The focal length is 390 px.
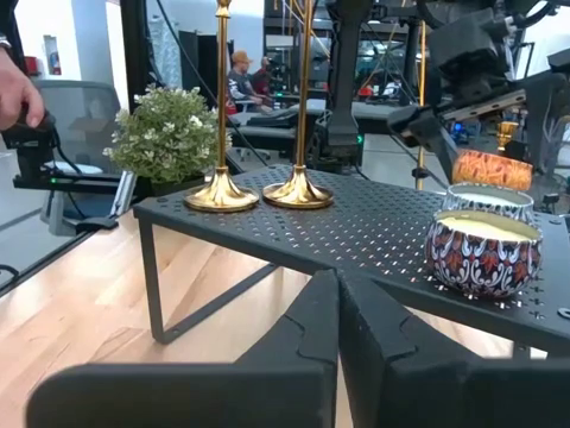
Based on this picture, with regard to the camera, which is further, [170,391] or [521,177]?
[521,177]

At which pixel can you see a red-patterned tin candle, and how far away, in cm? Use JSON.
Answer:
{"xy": [482, 252], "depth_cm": 19.3}

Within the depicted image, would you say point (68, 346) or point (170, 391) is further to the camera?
point (68, 346)

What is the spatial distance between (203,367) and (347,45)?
0.695 m

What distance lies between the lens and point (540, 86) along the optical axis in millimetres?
310

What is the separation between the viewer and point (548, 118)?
313mm

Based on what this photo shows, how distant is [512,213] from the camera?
0.789 feet

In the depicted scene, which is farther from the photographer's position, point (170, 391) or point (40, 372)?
point (40, 372)

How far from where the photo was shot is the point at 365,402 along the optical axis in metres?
0.078

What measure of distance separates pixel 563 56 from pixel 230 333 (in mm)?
386

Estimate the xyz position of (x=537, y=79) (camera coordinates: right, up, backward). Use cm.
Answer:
(21.4, 11.4, -31.5)

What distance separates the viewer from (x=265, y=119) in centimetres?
142.4

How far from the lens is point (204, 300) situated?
444 mm

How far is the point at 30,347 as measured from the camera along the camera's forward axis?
0.359m

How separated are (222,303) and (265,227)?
179 millimetres

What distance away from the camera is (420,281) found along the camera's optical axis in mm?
223

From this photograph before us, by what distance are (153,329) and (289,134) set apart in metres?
1.004

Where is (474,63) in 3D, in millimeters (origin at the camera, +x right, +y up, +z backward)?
(171, 135, -338)
